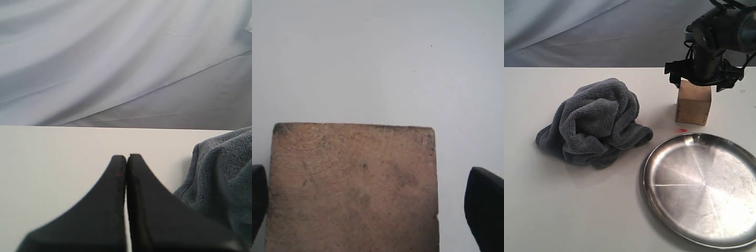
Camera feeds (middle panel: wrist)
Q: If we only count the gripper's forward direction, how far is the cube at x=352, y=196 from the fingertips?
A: 6 millimetres.
